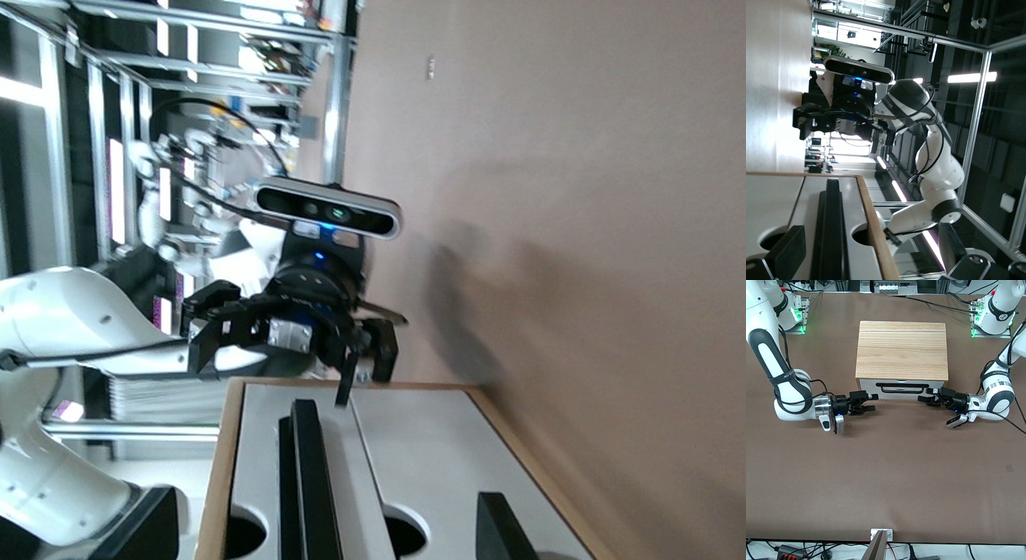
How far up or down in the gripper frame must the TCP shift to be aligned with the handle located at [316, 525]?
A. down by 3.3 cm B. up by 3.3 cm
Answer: A
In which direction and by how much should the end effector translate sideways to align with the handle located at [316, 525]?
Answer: Left by 0.9 cm.
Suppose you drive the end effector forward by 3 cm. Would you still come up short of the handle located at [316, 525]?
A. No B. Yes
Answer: B
